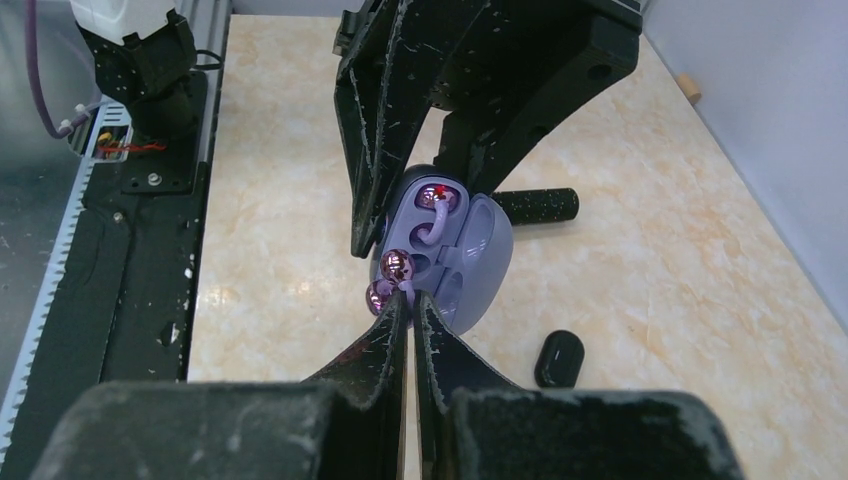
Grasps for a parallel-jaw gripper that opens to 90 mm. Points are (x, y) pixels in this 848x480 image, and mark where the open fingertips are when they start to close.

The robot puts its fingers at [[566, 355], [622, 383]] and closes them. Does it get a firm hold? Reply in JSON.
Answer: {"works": false, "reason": "finger_hits_object"}

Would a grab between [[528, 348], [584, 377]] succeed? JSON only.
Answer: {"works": true}

